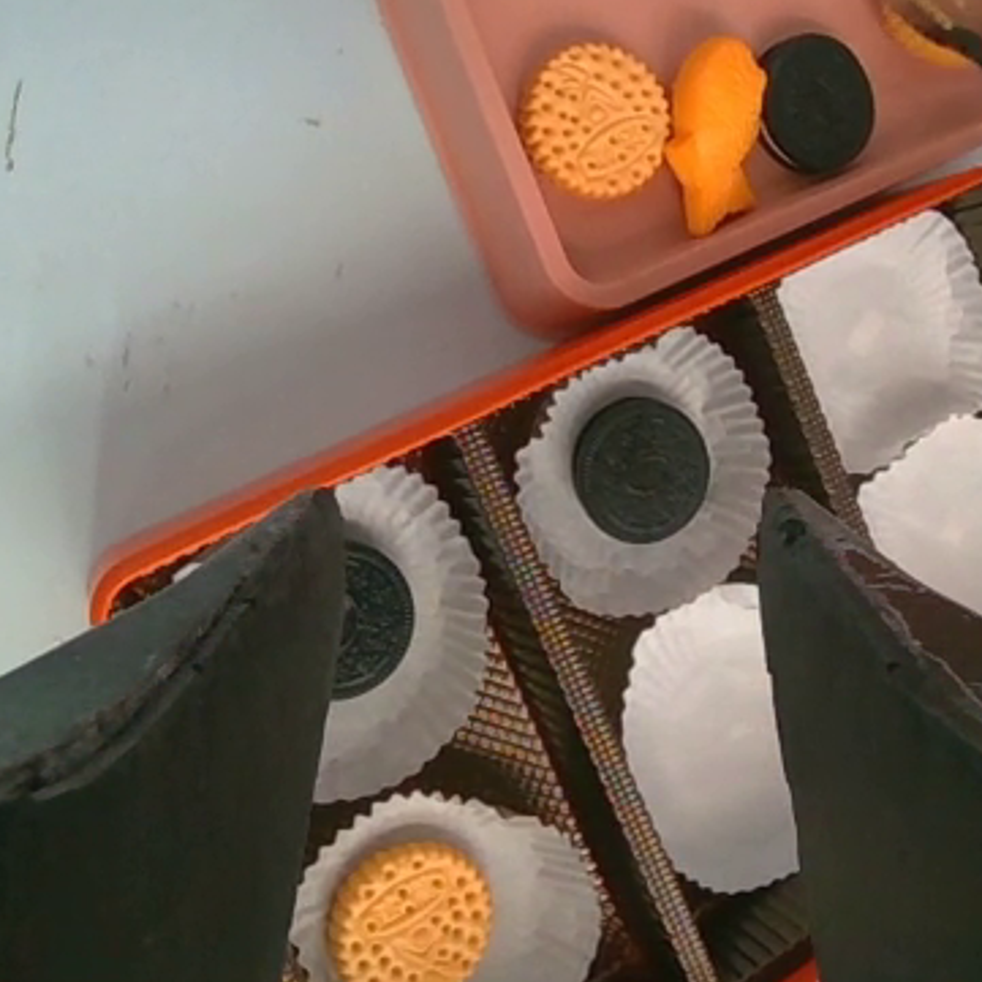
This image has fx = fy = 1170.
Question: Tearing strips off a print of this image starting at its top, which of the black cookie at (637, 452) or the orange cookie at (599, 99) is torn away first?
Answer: The orange cookie.

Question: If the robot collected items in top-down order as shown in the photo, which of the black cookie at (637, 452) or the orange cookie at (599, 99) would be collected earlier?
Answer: The orange cookie.

